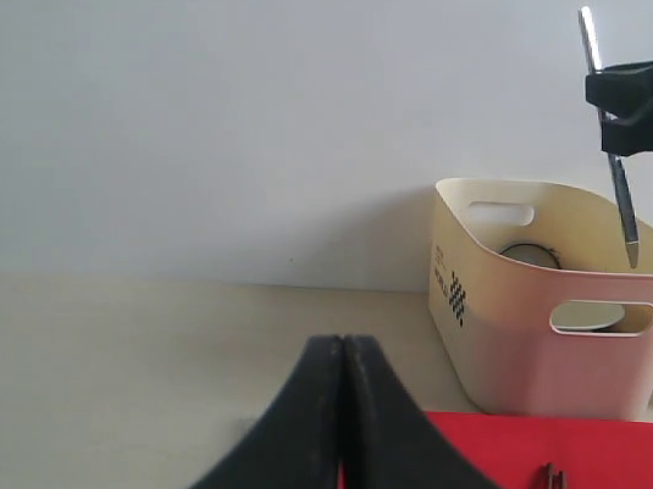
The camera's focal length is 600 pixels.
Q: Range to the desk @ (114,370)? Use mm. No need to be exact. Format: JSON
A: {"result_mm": 533}
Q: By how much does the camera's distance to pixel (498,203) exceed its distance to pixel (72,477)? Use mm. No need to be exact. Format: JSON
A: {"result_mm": 240}
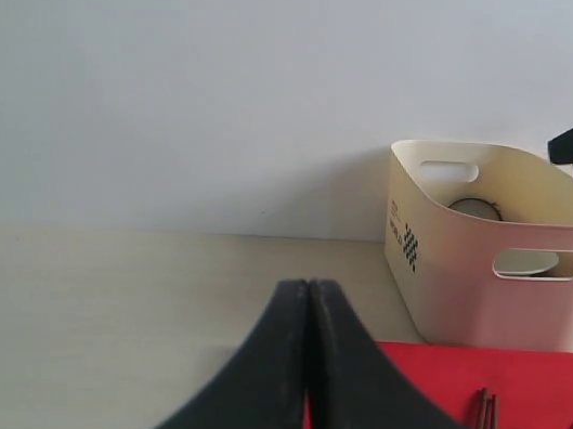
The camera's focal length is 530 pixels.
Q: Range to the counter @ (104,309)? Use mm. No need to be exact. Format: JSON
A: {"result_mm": 539}
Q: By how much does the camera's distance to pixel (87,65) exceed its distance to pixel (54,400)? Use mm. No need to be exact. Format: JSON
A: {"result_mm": 174}
